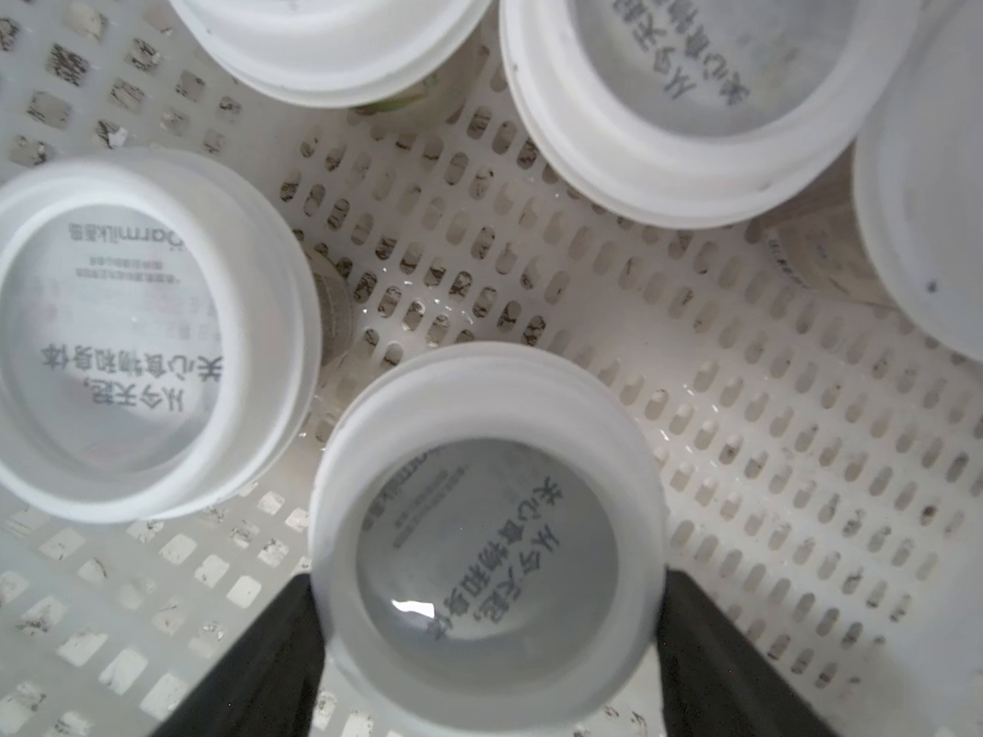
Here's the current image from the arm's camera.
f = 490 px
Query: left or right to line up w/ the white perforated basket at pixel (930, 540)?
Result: right
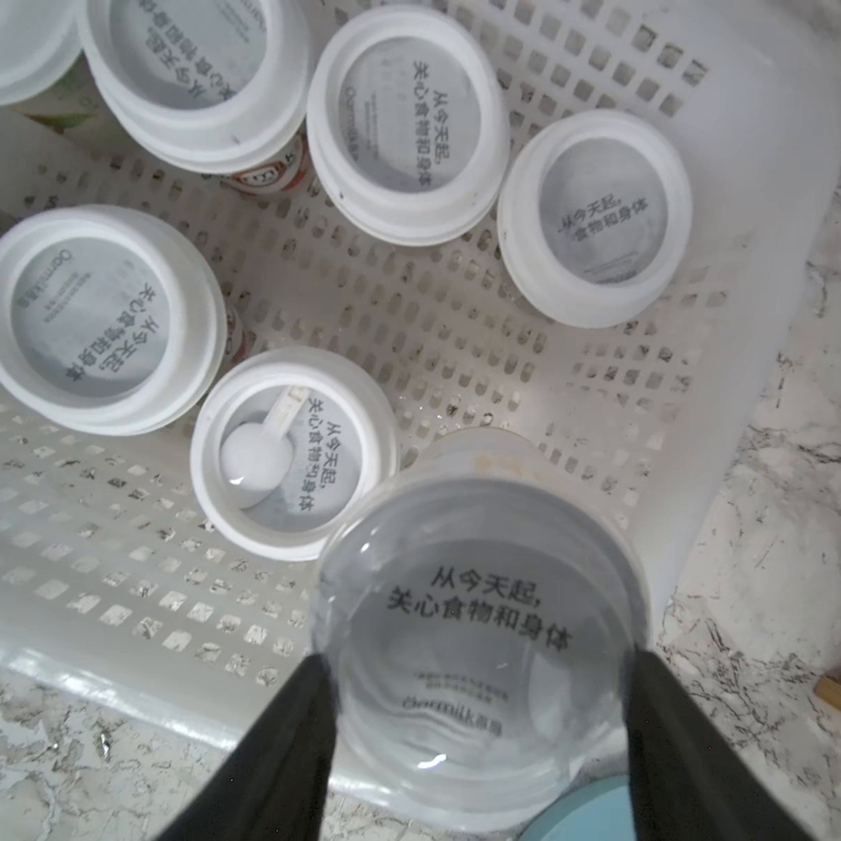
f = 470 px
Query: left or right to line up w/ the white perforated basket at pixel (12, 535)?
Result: left
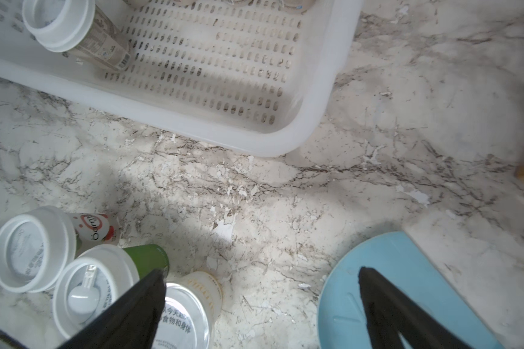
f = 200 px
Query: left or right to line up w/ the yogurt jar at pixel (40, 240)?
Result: left
